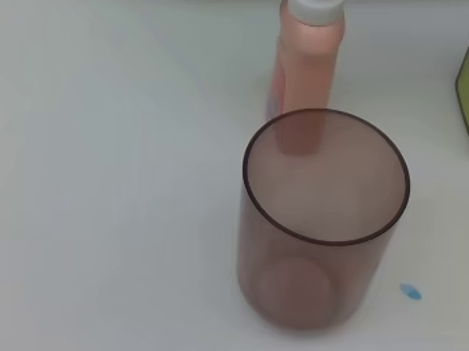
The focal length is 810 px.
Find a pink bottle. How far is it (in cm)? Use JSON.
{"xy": [311, 10], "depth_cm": 39.2}
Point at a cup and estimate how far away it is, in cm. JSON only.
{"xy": [323, 204], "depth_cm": 39.6}
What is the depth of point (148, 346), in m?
0.400
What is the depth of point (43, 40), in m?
0.533
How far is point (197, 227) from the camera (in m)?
0.445
